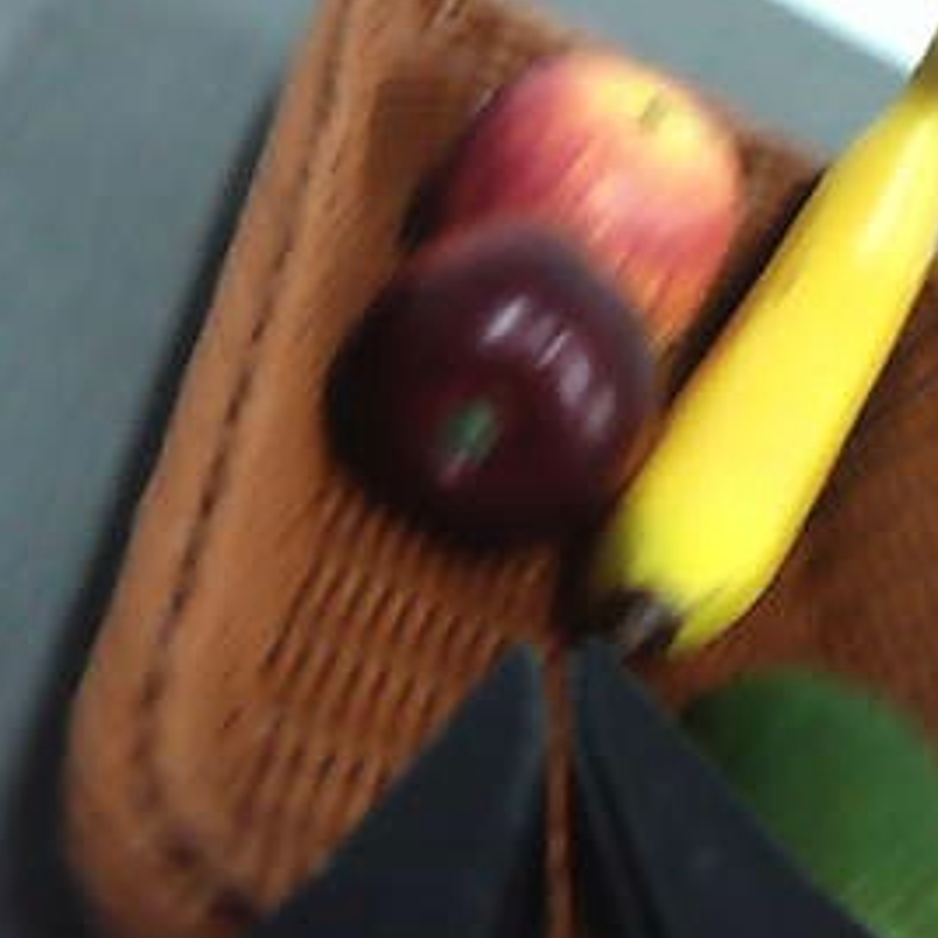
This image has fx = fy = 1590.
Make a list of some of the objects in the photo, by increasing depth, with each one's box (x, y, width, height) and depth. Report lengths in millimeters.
1. red apple: [329, 220, 329, 326]; 307 mm
2. red apple: [434, 52, 308, 291]; 353 mm

